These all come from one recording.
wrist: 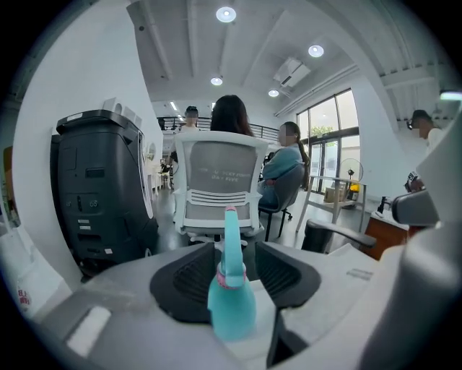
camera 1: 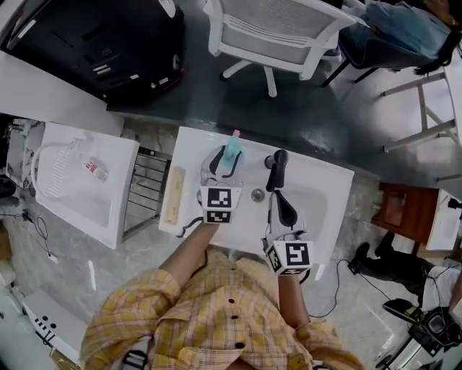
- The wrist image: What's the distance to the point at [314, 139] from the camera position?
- 380 cm.
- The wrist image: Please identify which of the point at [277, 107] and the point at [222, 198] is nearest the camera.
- The closer one is the point at [222, 198].
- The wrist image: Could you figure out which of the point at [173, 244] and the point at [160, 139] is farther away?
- The point at [160, 139], I'd say.
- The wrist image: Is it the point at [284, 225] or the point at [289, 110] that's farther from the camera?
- The point at [289, 110] is further.
